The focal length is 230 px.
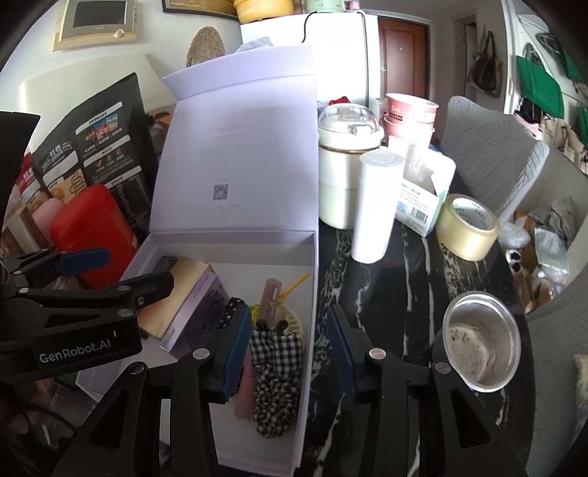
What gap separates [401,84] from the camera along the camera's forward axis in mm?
2422

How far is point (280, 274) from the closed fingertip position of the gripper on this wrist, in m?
0.138

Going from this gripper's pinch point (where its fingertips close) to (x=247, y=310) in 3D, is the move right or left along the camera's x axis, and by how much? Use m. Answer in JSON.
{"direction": "left", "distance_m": 0.022}

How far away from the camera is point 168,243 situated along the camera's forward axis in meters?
0.275

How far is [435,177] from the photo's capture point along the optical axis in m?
0.242

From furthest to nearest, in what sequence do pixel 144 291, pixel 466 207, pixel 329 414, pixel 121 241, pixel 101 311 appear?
pixel 466 207, pixel 121 241, pixel 329 414, pixel 144 291, pixel 101 311

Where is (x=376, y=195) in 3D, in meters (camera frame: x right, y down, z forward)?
(0.085, -0.054, 0.205)

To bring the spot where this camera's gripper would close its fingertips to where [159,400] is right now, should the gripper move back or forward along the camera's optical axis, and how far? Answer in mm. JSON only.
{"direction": "back", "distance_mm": 67}

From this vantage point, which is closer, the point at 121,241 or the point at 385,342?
the point at 385,342

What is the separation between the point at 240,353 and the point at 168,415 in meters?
0.165

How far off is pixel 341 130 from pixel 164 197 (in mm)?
236

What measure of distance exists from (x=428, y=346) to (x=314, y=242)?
0.164 m

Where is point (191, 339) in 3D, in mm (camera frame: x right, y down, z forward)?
(-89, 81, 183)

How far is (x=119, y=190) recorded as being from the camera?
0.248 m

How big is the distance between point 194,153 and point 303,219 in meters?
0.170

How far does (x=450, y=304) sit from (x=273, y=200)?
8.02 inches

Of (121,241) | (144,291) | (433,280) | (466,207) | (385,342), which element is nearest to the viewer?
(144,291)

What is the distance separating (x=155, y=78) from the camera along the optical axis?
1.176 ft

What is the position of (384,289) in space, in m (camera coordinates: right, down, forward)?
(0.109, 0.045, 0.241)

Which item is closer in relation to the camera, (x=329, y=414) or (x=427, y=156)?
(x=329, y=414)

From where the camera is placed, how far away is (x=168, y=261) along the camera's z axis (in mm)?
275

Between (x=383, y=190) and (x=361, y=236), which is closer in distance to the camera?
(x=383, y=190)

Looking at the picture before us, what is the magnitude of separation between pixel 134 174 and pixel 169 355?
0.240m

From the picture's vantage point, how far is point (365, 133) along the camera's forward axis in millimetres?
208

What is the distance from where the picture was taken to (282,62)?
0.224 meters

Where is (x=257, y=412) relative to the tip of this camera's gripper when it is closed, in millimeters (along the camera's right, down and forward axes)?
(-26, 92, 16)

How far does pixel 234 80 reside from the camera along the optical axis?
252 mm
